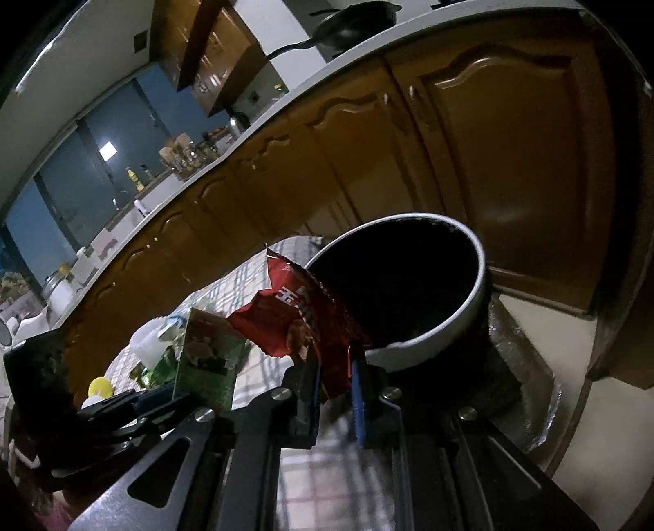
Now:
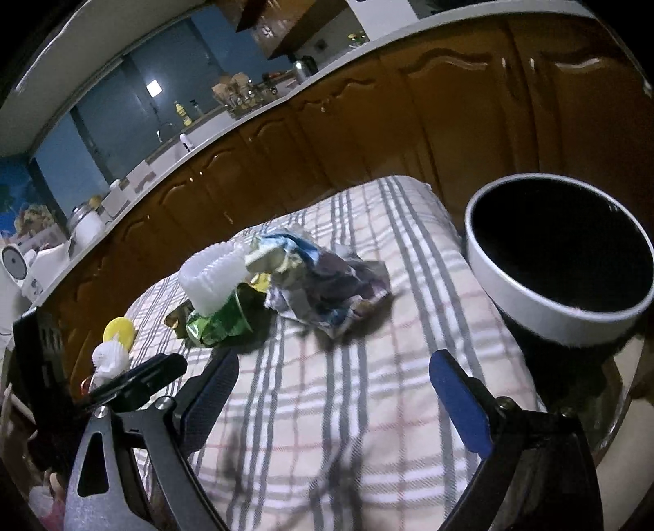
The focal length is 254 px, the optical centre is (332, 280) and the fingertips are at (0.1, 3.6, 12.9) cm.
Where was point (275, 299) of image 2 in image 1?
[179, 356]
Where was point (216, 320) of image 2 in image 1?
[157, 372]
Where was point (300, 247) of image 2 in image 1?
[184, 324]
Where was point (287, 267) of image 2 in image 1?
[179, 337]
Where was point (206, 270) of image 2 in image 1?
[143, 340]
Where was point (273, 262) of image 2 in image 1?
[173, 334]
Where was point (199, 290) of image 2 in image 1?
[143, 354]
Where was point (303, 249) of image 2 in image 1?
[185, 327]
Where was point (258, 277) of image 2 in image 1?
[175, 342]
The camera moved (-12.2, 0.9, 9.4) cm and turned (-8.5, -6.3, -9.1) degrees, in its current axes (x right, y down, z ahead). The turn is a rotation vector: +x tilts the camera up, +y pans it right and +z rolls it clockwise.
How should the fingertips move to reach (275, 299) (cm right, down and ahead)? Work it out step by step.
Match in image 1: (179, 356)
Lens distortion: too large to triangulate
Estimated depth ≈ 19.0 cm
Right of the camera ≈ -4.4 cm
Down from the camera ≈ 1.5 cm
From the fingertips = (right, down, depth) − fingertips = (-4.4, 1.5, 19.0) − (0.1, 3.6, 12.9) = (-4.5, -2.1, 6.1) cm
Would closing now pinch that exact spot? no
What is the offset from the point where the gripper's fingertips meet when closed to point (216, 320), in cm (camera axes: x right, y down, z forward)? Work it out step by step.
Match in image 1: (157, 372)
Lens distortion: too large to triangulate
Estimated depth ≈ 23.1 cm
Right of the camera ≈ -11.5 cm
Down from the camera ≈ 4.0 cm
From the fingertips = (right, down, depth) − fingertips = (-11.5, 4.0, 23.1) − (0.1, 3.6, 12.9) = (-11.6, 0.4, 10.2) cm
Would closing now pinch that exact spot? no
